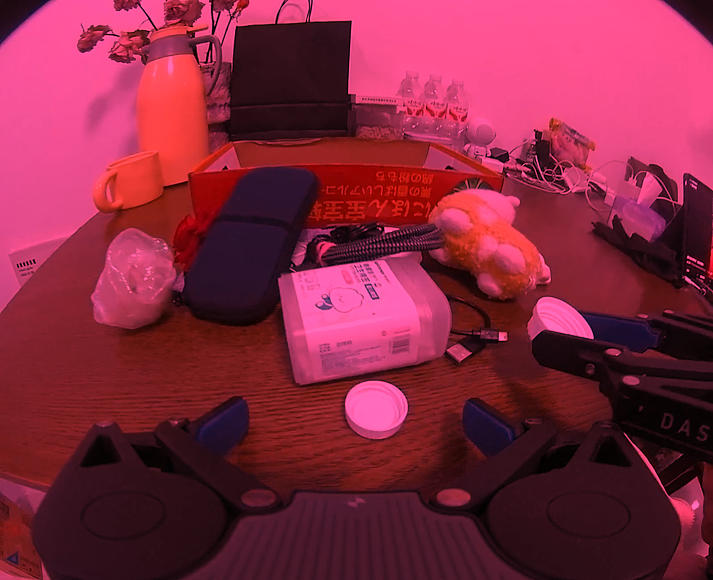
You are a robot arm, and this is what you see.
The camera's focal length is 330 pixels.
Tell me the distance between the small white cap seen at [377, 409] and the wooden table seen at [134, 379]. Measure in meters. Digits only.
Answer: 0.145
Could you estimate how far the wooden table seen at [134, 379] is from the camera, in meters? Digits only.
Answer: 0.165
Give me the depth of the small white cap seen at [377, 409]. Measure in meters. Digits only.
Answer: 0.155
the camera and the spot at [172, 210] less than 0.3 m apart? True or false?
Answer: false
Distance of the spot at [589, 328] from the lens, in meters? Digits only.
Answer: 0.159
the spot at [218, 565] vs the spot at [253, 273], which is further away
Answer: spot at [253, 273]
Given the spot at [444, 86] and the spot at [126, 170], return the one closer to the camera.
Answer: spot at [126, 170]
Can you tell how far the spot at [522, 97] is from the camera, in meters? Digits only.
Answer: 0.688
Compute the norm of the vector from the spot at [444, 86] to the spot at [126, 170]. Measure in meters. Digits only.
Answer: 0.741
